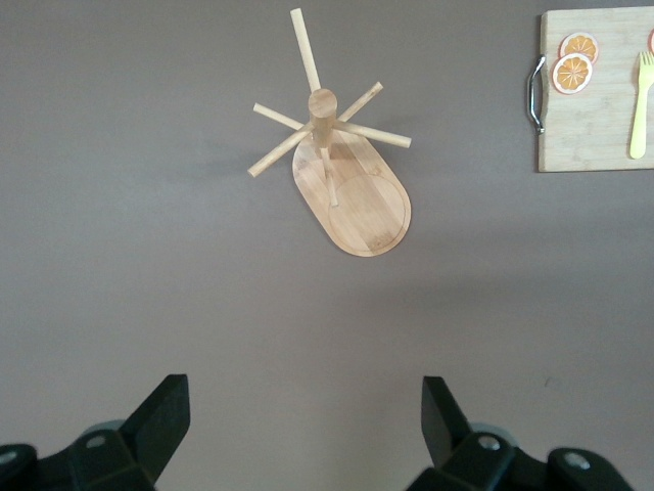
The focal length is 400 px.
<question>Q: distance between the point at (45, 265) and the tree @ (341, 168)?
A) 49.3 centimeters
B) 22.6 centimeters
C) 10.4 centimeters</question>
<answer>A</answer>
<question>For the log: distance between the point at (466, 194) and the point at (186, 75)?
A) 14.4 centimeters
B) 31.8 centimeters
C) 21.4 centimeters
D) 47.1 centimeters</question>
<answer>D</answer>
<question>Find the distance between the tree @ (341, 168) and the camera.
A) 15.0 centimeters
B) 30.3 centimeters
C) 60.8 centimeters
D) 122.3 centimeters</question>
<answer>C</answer>
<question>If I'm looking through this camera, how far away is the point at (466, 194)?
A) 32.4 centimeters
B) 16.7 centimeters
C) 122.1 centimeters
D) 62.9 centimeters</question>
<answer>D</answer>
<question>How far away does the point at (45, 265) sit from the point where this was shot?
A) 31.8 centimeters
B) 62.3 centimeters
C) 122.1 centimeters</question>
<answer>B</answer>
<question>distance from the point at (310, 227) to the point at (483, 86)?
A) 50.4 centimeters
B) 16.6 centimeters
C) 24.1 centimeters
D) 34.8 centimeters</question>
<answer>D</answer>
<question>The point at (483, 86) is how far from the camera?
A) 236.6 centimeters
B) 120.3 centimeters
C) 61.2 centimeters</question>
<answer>C</answer>
